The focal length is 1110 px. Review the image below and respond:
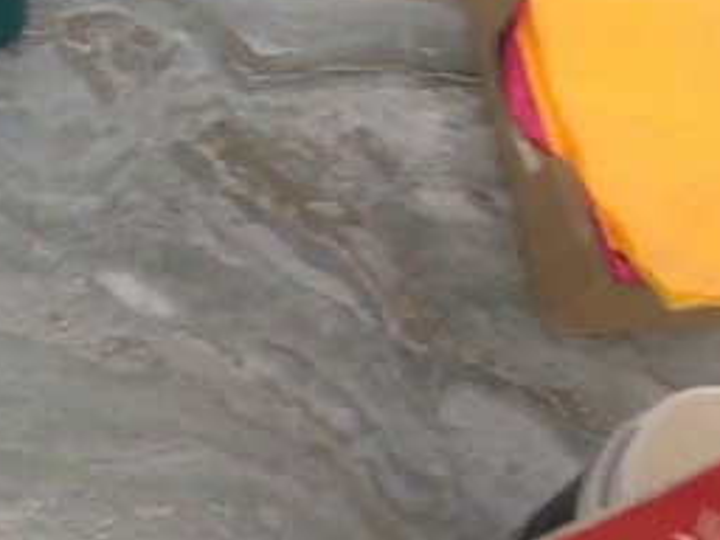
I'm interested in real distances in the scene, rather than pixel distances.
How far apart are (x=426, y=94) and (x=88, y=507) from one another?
0.856 feet

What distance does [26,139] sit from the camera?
46.4 centimetres

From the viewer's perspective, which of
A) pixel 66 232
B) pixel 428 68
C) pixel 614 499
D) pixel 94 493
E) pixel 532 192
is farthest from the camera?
pixel 428 68

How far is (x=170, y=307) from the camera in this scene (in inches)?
17.73

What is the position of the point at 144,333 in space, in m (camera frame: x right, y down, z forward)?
(-0.086, 0.026, 0.441)

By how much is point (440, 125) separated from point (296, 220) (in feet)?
0.320

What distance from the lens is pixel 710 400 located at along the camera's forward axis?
357mm

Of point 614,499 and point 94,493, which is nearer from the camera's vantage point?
point 614,499

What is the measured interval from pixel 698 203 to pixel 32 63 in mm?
298

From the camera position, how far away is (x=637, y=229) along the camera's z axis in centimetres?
46.7

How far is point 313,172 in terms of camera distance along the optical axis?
0.504 metres

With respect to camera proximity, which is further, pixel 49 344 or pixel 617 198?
pixel 617 198

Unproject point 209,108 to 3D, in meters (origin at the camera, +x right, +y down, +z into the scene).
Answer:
(-0.067, -0.072, 0.501)

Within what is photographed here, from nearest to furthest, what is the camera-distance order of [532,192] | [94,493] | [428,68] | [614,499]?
[614,499], [94,493], [532,192], [428,68]

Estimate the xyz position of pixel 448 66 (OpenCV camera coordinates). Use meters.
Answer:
(0.044, -0.101, 0.560)

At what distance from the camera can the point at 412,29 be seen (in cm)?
56.3

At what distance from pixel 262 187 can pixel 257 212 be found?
0.013 metres

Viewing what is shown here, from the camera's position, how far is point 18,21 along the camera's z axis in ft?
1.552

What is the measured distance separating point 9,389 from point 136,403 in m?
0.047

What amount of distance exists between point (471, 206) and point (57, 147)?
0.189m

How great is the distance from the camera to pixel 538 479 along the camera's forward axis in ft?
1.541

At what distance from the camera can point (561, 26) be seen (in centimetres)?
52.5

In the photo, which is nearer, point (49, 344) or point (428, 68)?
point (49, 344)
